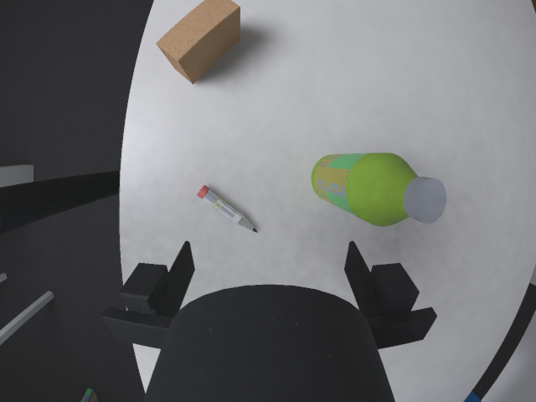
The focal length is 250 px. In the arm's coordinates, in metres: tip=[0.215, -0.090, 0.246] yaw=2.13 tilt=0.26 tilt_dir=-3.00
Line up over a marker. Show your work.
Marker: pixel (224, 208)
Going straight down, the gripper lands at: (253, 199)
Offset right in the picture ≈ -0.037 m
Offset up in the picture ≈ -0.008 m
Picture right, in the arm's axes = (cos(yaw), sin(yaw)) = (cos(2.13), sin(2.13)) = (-0.531, 0.848)
Picture up, in the arm's axes = (-sin(yaw), cos(yaw)) = (-0.848, -0.531)
Move = offset right × picture right + offset up × picture up = -0.037 × (-0.531, 0.848) + (-0.008) × (-0.848, -0.531) = (0.026, -0.027) m
New position = tip + move = (0.215, -0.090) + (0.026, -0.027) = (0.241, -0.117) m
Distance to move = √(0.026² + (-0.027)²) = 0.037 m
Lined up before moving (within 0.02 m)? 0.037 ≥ 0.02, so no
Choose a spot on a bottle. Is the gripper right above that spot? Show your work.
Bottle: pixel (378, 188)
Going straight down, the gripper lands at: (253, 199)
Offset right in the picture ≈ 0.084 m
Offset up in the picture ≈ 0.031 m
Picture right, in the arm's axes = (cos(yaw), sin(yaw)) = (cos(2.13), sin(2.13)) = (-0.531, 0.848)
Picture up, in the arm's axes = (-sin(yaw), cos(yaw)) = (-0.848, -0.531)
Move = offset right × picture right + offset up × picture up = 0.084 × (-0.531, 0.848) + 0.031 × (-0.848, -0.531) = (-0.071, 0.055) m
New position = tip + move = (0.215, -0.090) + (-0.071, 0.055) = (0.144, -0.035) m
Distance to move = √((-0.071)² + 0.055²) = 0.090 m
Lined up (within 0.02 m)? 0.090 ≥ 0.02, so no
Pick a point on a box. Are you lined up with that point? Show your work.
Box: pixel (202, 38)
Going straight down, the gripper lands at: (253, 199)
Offset right in the picture ≈ -0.054 m
Offset up in the picture ≈ 0.173 m
Picture right, in the arm's axes = (cos(yaw), sin(yaw)) = (cos(2.13), sin(2.13)) = (-0.531, 0.848)
Picture up, in the arm's axes = (-sin(yaw), cos(yaw)) = (-0.848, -0.531)
Move = offset right × picture right + offset up × picture up = -0.054 × (-0.531, 0.848) + 0.173 × (-0.848, -0.531) = (-0.118, -0.138) m
New position = tip + move = (0.215, -0.090) + (-0.118, -0.138) = (0.097, -0.228) m
Distance to move = √((-0.118)² + (-0.138)²) = 0.182 m
Lined up (within 0.02 m)? 0.182 ≥ 0.02, so no
